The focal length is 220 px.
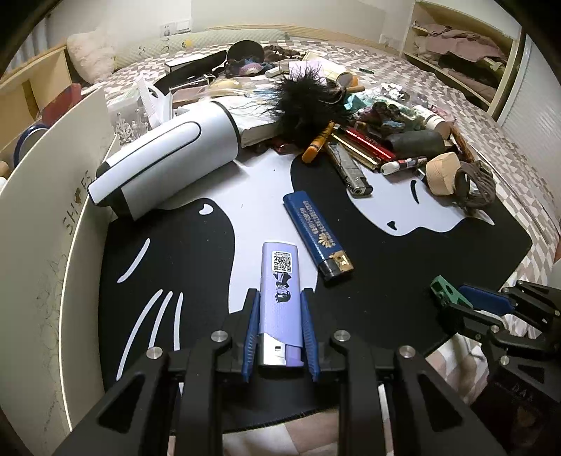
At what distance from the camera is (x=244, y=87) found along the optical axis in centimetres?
34.1

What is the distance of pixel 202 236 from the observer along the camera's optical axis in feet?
0.528

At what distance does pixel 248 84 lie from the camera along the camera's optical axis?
36.6 cm

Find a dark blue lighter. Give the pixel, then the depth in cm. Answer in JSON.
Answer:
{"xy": [316, 235], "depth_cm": 15.2}

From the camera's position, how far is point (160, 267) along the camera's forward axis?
0.144m

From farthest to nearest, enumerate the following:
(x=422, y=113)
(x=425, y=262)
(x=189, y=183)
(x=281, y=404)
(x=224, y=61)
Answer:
(x=224, y=61) > (x=422, y=113) > (x=189, y=183) > (x=425, y=262) > (x=281, y=404)

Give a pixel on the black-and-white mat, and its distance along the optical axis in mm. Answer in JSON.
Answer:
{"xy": [175, 253], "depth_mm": 152}

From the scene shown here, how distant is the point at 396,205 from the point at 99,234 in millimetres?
283

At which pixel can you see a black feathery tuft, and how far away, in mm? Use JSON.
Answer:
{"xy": [305, 105], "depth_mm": 206}

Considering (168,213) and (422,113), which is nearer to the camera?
(168,213)

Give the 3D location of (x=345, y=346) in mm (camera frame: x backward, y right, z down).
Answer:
(-71, 25, 40)

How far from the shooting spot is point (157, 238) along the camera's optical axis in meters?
0.158

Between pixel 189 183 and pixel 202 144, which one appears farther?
pixel 189 183

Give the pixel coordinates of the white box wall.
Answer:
(53, 196)

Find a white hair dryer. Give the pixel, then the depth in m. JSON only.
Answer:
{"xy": [168, 154], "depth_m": 0.145}

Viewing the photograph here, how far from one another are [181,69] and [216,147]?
14.36 inches

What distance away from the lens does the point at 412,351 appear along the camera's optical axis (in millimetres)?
63

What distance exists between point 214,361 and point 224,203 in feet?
0.455

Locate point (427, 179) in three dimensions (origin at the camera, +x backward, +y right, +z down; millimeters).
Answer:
(-203, 176, -72)

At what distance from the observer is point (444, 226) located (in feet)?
0.595

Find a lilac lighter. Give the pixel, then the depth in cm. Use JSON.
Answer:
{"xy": [281, 291], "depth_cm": 11.8}

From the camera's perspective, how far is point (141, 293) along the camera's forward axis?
0.132 metres

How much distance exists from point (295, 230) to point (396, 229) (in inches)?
3.67
